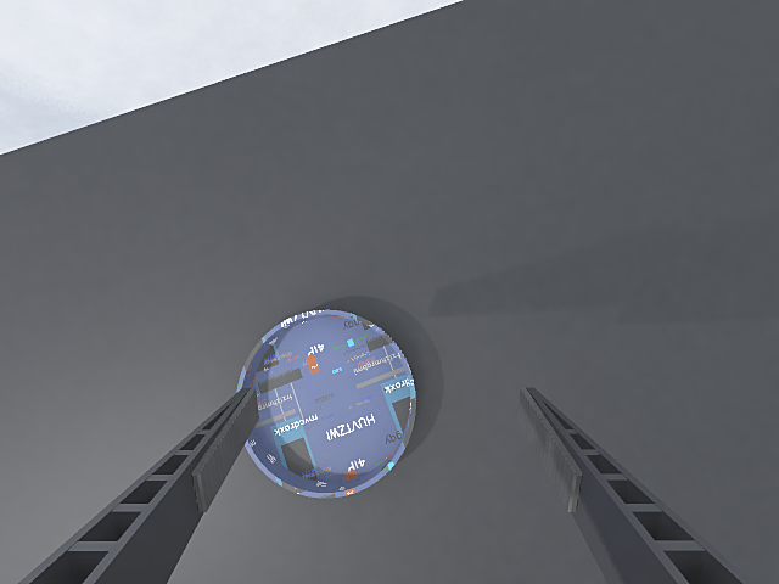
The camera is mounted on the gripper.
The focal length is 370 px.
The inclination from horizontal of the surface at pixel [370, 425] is 0°.
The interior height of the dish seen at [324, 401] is 1 centimeter.
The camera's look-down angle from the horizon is 82°.
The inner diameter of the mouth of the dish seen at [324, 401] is 9 centimeters.
